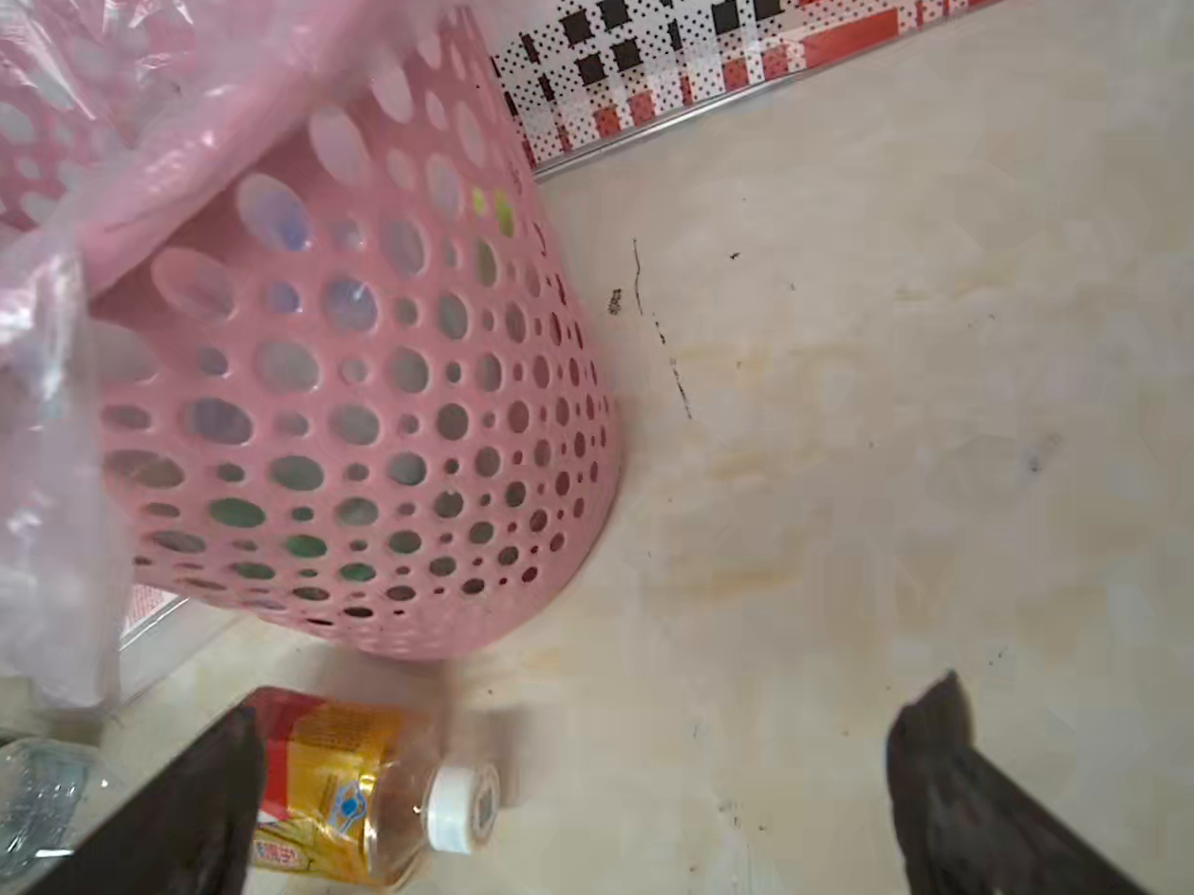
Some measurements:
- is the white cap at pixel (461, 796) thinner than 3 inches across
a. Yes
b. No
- a.
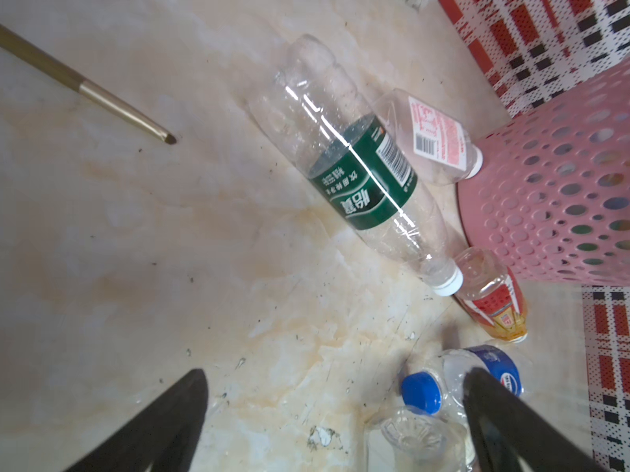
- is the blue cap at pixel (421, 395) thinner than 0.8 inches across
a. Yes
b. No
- b.
